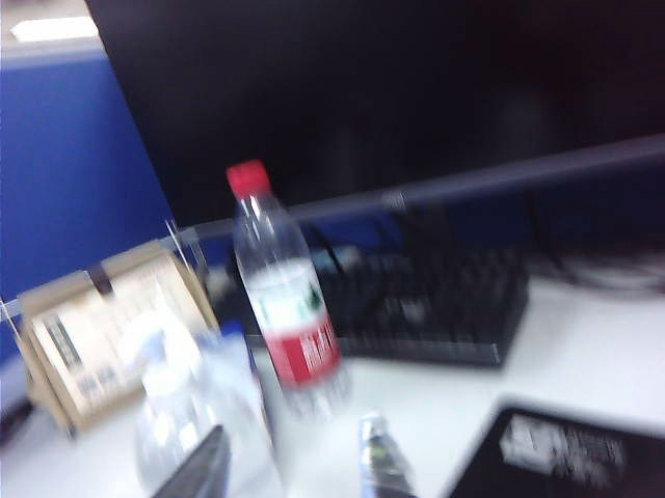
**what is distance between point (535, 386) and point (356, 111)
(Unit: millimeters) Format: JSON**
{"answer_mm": 308}

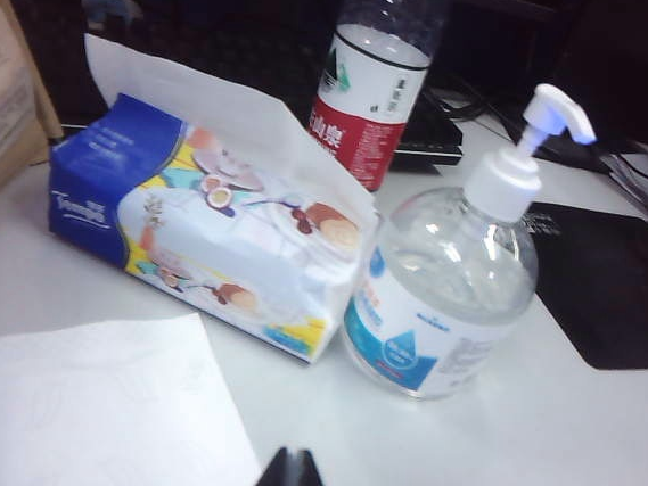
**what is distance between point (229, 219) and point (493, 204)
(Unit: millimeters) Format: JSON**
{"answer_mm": 126}

